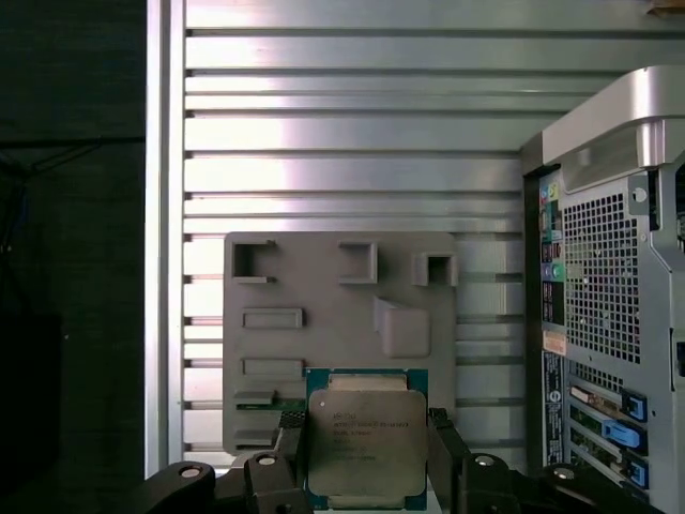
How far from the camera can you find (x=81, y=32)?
1.249 metres

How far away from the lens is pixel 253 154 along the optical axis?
16.12 inches

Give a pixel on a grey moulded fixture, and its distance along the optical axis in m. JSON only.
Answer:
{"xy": [333, 311], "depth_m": 0.398}

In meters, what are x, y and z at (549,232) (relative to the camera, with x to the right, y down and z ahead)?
(0.185, -0.025, 0.374)

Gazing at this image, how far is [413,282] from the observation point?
15.54 inches

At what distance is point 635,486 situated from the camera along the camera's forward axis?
0.271m

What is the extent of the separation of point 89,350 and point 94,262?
0.254 meters

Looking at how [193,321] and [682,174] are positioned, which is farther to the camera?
[193,321]

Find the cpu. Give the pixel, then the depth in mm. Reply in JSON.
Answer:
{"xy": [364, 429], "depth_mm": 151}

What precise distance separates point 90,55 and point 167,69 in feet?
3.613

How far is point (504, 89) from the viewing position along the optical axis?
41.2 centimetres

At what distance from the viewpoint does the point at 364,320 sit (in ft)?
1.308

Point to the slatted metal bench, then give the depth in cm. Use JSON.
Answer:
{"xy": [322, 140], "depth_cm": 40.8}

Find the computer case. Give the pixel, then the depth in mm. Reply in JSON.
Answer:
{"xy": [599, 269], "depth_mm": 305}

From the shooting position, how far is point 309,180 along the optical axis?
408 millimetres

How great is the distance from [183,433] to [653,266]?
1.318ft

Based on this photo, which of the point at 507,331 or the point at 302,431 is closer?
the point at 302,431

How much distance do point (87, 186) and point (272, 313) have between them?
1.114 m

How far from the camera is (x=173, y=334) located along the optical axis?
403mm

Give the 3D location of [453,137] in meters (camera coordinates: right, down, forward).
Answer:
(0.109, -0.120, 0.409)

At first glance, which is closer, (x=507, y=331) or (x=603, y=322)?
(x=603, y=322)
